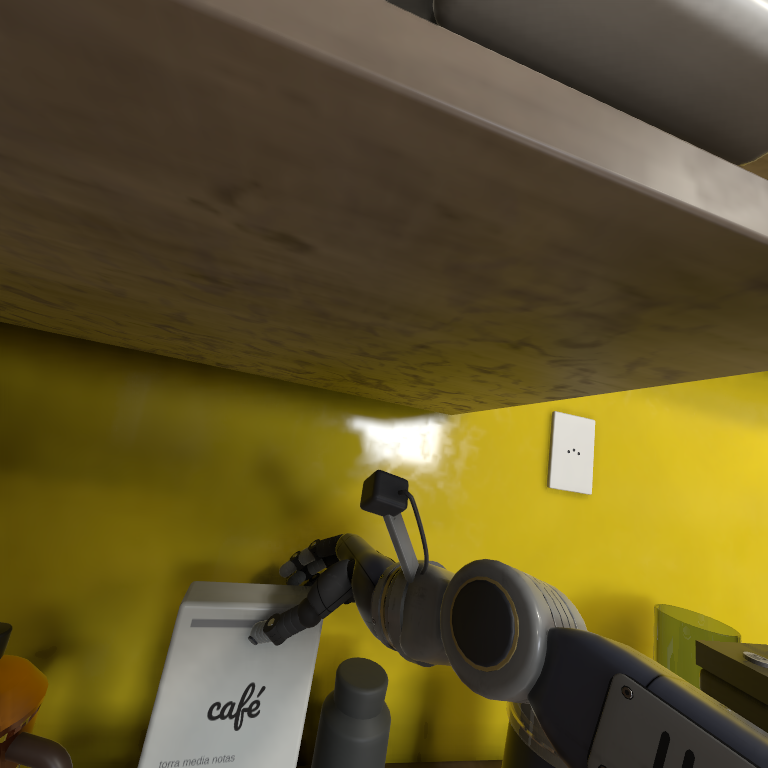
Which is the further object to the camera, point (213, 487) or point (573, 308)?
point (213, 487)

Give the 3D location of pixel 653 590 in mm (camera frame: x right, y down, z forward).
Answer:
(432, 331, 543)

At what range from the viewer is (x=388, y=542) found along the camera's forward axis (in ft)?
1.49

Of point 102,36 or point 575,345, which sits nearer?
point 102,36

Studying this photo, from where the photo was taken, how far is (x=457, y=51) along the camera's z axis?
71 millimetres

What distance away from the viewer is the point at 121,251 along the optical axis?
0.16 meters

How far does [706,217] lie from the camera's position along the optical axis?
0.08 metres

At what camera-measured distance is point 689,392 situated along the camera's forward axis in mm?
626

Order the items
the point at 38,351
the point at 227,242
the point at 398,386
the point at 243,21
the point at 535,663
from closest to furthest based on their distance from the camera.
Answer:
the point at 243,21, the point at 227,242, the point at 535,663, the point at 398,386, the point at 38,351

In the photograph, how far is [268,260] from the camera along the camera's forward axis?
0.464ft

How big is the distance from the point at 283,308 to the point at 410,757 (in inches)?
22.15

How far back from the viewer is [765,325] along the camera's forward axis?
126 millimetres

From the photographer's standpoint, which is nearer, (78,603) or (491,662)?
(491,662)

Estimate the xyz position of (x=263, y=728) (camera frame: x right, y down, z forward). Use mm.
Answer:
(-107, 306, 301)

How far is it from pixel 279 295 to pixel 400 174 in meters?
0.11

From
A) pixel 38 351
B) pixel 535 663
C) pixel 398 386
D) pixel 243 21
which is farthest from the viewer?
pixel 38 351

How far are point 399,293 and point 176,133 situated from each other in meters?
0.09

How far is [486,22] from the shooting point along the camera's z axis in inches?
3.31

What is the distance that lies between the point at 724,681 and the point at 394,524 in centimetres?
44.7

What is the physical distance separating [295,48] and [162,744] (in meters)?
0.45

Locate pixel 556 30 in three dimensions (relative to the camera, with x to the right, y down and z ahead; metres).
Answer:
(0.042, -0.087, 0.083)

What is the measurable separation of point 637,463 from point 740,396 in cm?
29.7

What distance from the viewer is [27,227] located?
0.490ft
